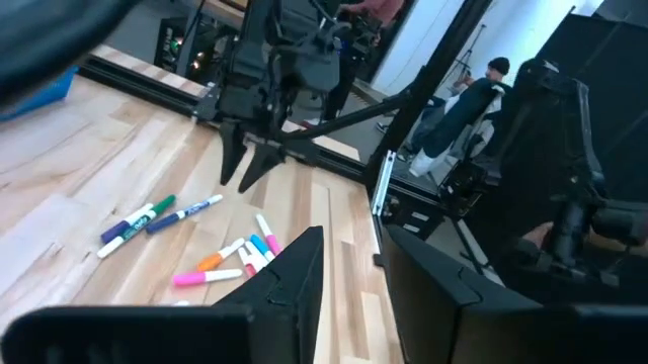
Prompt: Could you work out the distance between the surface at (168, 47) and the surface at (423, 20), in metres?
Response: 3.293

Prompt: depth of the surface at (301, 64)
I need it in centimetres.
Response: 39.8

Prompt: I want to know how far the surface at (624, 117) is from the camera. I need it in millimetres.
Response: 1883

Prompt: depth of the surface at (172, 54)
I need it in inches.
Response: 91.1

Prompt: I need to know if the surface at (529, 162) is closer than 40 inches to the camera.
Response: No.

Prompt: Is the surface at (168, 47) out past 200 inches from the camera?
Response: No.

